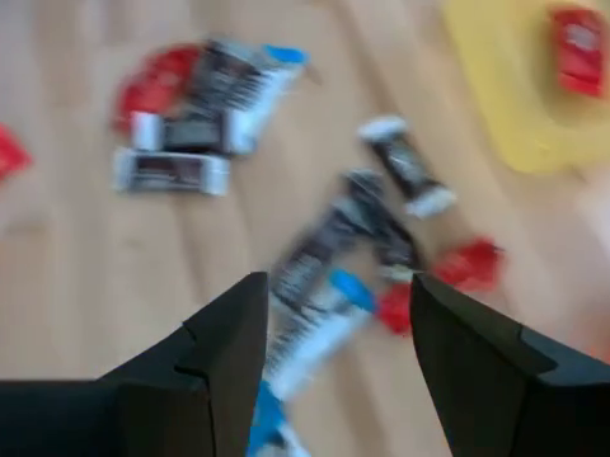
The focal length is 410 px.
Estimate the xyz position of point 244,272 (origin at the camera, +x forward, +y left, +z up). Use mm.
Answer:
(270, 39, -28)

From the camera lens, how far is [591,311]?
251 millimetres

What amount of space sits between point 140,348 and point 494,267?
0.22 meters

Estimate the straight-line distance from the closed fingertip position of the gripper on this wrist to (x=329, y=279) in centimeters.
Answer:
14.9

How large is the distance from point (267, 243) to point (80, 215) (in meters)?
0.13

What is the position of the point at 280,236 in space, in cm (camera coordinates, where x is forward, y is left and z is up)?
(27.7, 1.6, -0.5)

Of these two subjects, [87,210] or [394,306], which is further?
[87,210]

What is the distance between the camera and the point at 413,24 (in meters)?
0.33

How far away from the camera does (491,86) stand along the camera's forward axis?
27.6 cm

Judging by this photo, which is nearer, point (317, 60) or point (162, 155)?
point (162, 155)

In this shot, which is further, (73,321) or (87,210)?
(87,210)

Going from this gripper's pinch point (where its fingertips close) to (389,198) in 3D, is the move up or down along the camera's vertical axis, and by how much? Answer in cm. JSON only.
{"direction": "up", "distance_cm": 3.8}

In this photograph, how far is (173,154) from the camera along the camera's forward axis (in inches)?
11.42

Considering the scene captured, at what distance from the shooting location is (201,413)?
0.05 meters

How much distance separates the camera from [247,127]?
292mm

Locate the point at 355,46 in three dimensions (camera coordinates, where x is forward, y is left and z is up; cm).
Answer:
(32.8, -4.0, 14.5)

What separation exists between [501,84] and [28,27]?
0.38m

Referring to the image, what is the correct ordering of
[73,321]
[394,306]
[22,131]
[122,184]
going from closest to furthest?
[394,306]
[73,321]
[122,184]
[22,131]

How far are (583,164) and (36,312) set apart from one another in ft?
1.25

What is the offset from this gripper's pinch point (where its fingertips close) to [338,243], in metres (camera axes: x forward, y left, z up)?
(0.154, -0.010, 0.009)

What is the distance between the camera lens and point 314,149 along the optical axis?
0.30m

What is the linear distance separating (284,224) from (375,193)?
64 mm

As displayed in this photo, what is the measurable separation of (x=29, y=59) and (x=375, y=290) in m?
0.33

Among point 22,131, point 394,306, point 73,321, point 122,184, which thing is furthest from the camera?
point 22,131

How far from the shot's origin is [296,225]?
28.0 cm

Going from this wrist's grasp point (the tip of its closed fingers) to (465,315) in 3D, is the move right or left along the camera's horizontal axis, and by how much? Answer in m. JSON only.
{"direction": "right", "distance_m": 0.020}

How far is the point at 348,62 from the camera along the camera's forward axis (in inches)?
12.72
